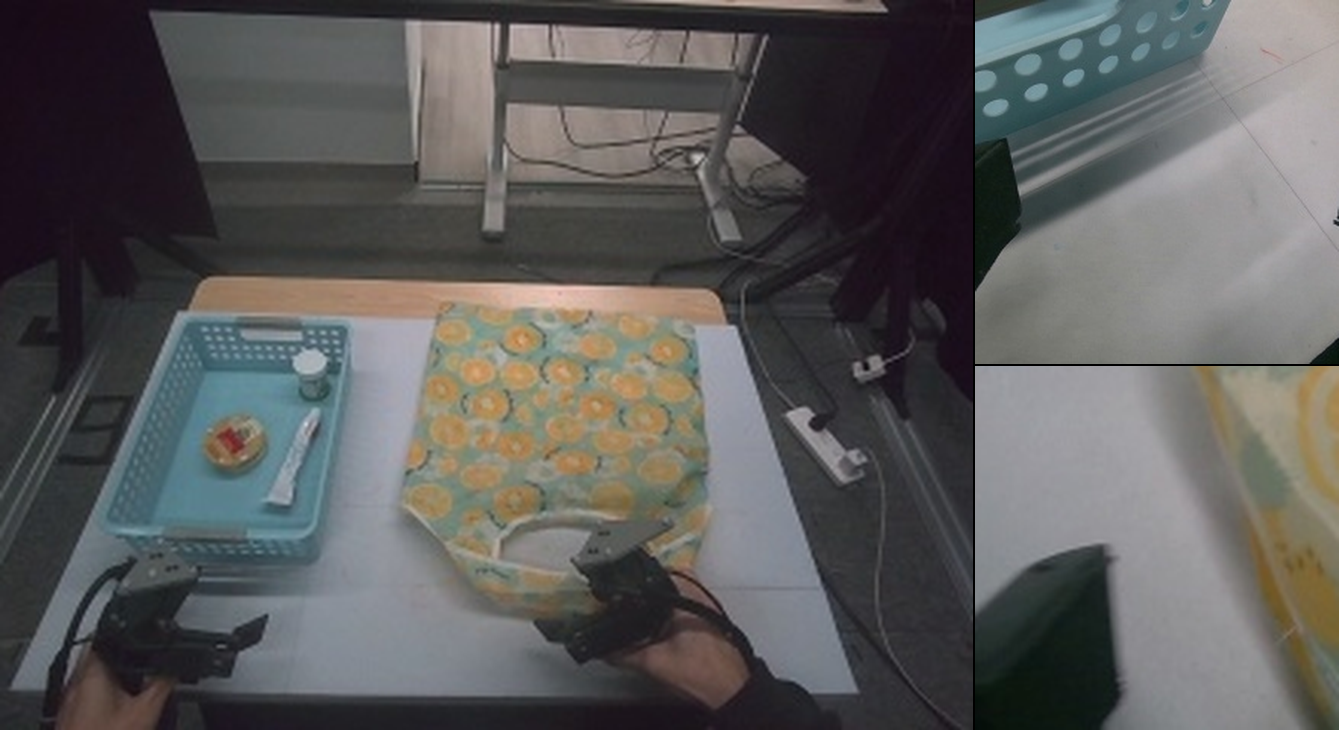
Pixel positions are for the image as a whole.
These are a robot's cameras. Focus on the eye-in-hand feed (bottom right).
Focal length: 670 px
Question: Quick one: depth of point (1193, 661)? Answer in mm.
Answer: Approx. 136 millimetres

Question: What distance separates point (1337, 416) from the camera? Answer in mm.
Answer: Approx. 101 millimetres

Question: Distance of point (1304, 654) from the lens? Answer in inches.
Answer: Approx. 5.0 inches

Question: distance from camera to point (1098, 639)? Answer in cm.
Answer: Approx. 9.5 centimetres

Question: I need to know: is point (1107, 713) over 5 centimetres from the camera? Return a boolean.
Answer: True

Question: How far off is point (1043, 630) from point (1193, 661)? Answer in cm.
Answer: Approx. 6.1 centimetres

